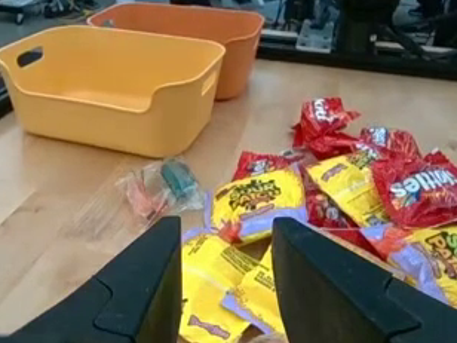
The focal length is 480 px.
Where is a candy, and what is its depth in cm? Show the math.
Pixel: (257, 199)
Edges: (207, 220), (302, 196)
Apparent size = √((302 - 207)² + (220 - 196)²) = 98 px
True size ≈ 7.2 cm
Distance = focal length × true size / apparent size = 480 × 7.2 / 98 = 35.3 cm
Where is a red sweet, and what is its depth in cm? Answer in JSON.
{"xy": [429, 193], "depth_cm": 31.4}
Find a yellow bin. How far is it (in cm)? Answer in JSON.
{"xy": [109, 88], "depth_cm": 56.3}
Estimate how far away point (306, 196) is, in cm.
34.2
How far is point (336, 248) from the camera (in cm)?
8.6
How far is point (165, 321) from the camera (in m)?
0.082
